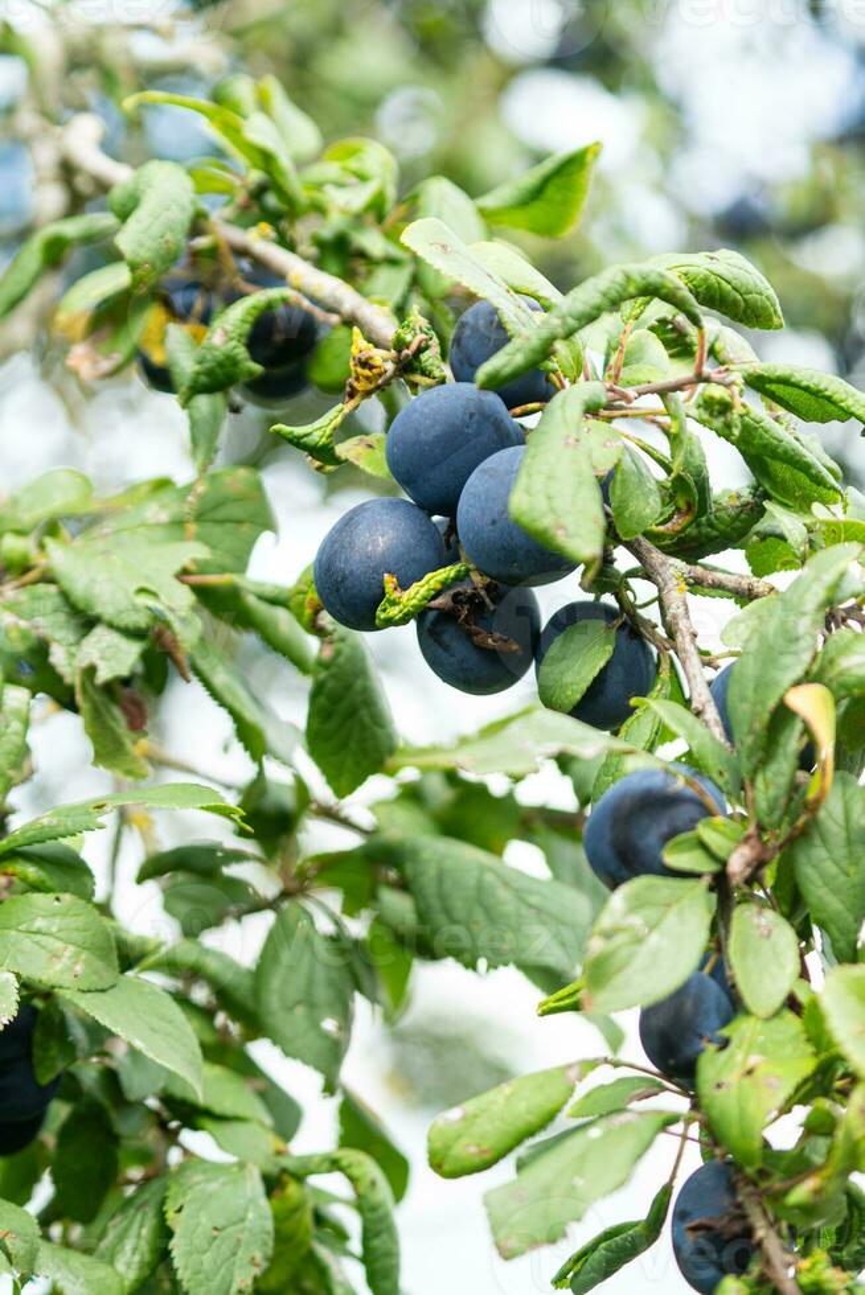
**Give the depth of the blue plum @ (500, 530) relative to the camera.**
Around 0.406 meters.

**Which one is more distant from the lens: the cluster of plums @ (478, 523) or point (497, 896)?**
Point (497, 896) is more distant.

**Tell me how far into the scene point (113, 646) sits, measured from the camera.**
Depth: 0.520 meters.

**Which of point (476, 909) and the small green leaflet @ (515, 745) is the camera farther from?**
Farther: point (476, 909)

